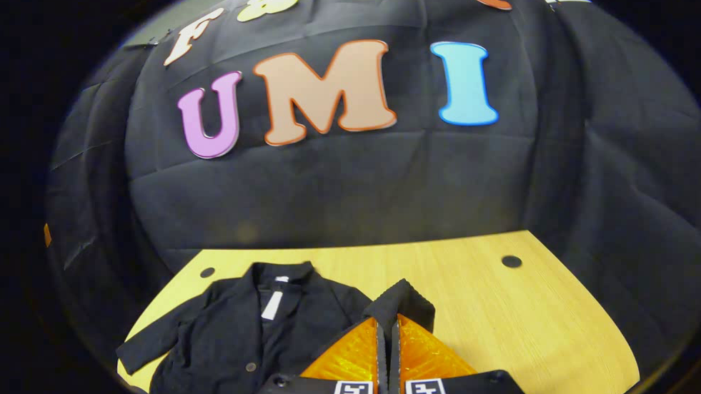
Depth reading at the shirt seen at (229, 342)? 12.4 inches
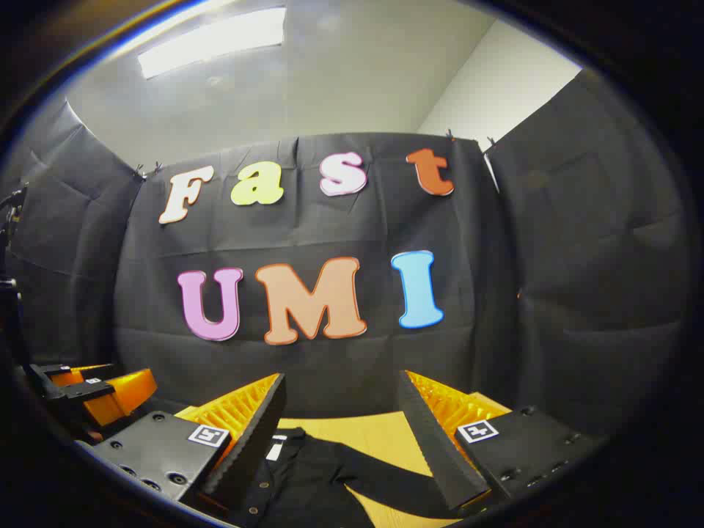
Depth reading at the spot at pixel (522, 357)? 30.6 inches
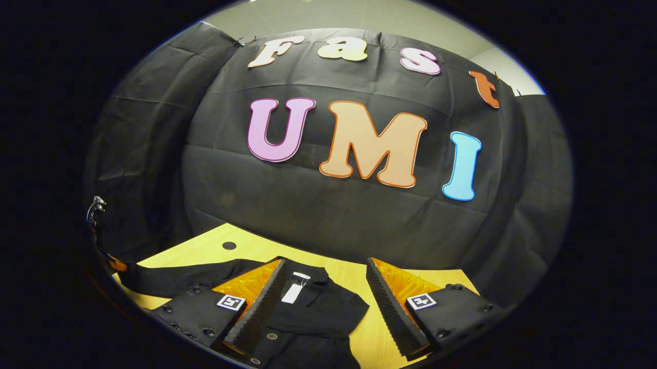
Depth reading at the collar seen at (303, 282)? 17.8 inches
